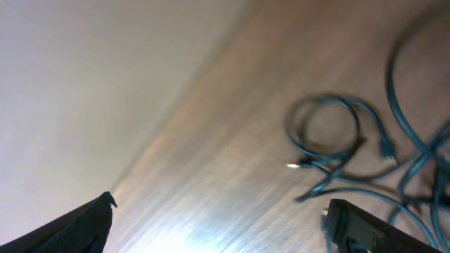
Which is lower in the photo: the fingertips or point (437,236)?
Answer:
point (437,236)
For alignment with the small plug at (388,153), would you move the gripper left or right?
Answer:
right
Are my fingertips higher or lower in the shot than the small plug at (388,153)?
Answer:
lower
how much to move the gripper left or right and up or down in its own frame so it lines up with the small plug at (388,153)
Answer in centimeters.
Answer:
20.5 centimeters to the right / 7.7 centimeters down
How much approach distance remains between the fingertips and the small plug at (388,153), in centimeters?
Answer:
17.1 centimeters
